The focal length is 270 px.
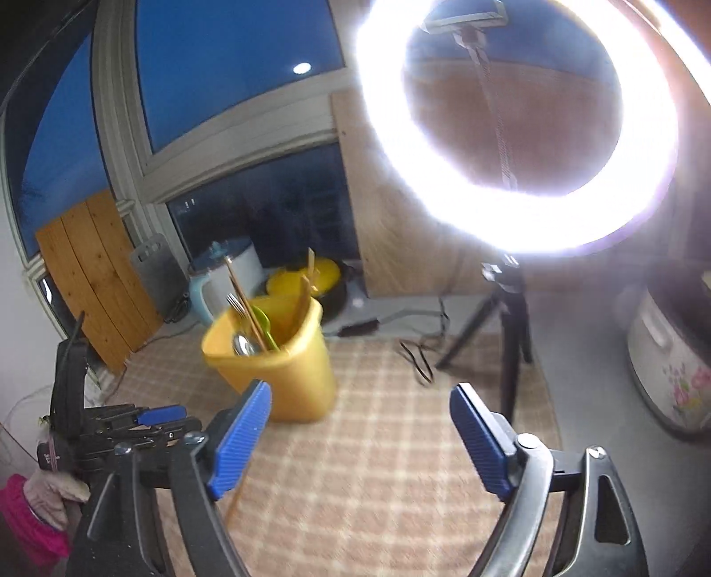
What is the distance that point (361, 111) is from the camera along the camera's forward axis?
380 mm

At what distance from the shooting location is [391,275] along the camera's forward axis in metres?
0.528

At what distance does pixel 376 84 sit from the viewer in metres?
0.191

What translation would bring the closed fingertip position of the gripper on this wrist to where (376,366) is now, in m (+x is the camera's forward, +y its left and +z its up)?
(0.277, -0.026, -0.050)

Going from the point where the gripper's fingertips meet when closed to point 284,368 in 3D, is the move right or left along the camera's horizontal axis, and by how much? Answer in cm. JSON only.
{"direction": "left", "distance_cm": 7.6}

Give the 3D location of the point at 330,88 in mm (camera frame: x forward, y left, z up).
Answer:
(381, 51, 404)

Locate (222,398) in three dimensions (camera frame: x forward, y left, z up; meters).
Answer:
(0.404, 0.227, -0.151)

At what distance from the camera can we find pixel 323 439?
32.0 centimetres

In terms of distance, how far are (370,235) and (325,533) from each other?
1.549 feet

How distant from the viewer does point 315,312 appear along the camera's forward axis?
0.997 ft

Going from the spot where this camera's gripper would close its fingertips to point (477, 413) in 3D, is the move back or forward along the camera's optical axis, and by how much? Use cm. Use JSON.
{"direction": "back", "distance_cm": 4.1}

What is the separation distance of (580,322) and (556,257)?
0.136 metres

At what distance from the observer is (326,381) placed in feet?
1.113

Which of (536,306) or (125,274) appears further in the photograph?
(125,274)

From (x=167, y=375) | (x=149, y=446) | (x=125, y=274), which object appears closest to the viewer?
(x=149, y=446)

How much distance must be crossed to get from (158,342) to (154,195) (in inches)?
16.25

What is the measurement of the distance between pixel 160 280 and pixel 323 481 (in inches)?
29.30

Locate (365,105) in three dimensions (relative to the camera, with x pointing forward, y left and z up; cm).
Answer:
(37.3, -1.3, 34.6)

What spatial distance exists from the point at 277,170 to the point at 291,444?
1.839 feet

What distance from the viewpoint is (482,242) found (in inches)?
17.78

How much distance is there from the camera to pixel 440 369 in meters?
0.374

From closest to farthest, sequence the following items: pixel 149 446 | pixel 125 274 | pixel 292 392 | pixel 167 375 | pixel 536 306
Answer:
1. pixel 149 446
2. pixel 292 392
3. pixel 536 306
4. pixel 167 375
5. pixel 125 274

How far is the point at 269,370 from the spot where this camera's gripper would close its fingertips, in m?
0.167

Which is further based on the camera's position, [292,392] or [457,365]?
[457,365]

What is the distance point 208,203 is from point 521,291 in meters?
0.754

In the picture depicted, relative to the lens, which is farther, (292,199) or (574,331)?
(292,199)
